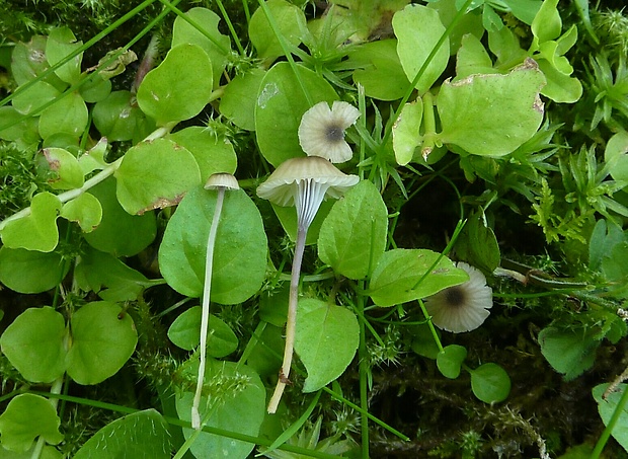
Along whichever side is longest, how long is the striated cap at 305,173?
1.5 centimeters
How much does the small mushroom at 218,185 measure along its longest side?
3.8 centimeters
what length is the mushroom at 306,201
3.9 centimeters
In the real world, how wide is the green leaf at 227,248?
1.7 centimeters
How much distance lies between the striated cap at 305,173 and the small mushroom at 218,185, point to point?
1.4 centimeters
